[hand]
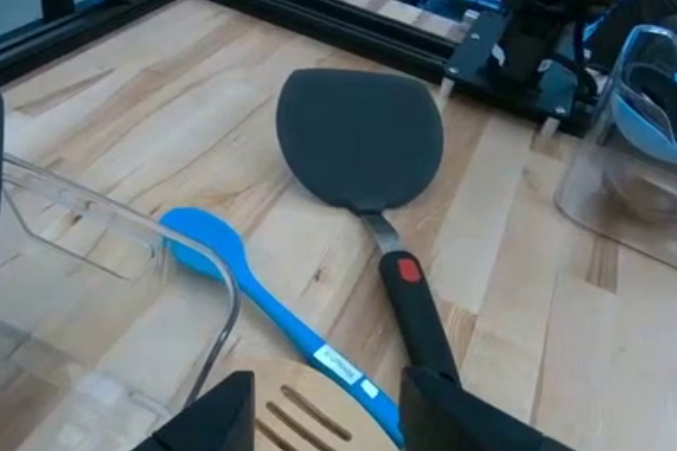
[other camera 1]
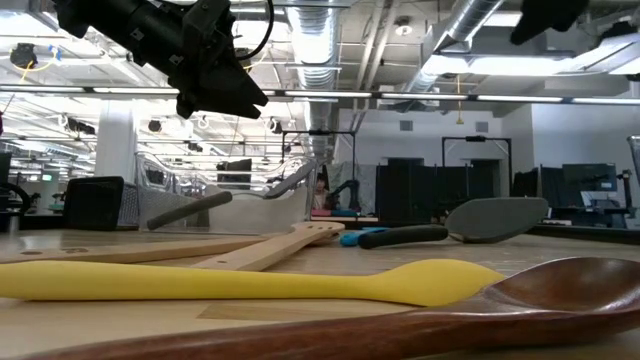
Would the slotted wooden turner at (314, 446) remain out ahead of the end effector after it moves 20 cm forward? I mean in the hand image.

No

